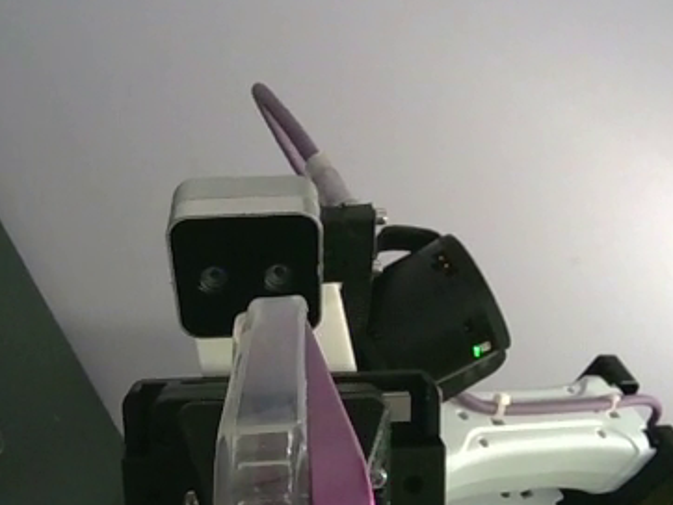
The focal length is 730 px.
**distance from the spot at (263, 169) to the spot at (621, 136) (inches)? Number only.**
15.0

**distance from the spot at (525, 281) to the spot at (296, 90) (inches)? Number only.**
12.5

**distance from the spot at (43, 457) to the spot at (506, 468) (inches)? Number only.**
14.2

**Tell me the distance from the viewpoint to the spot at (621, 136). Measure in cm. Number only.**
79.8

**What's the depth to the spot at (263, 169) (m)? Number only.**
0.792

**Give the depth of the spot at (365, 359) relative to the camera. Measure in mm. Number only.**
295

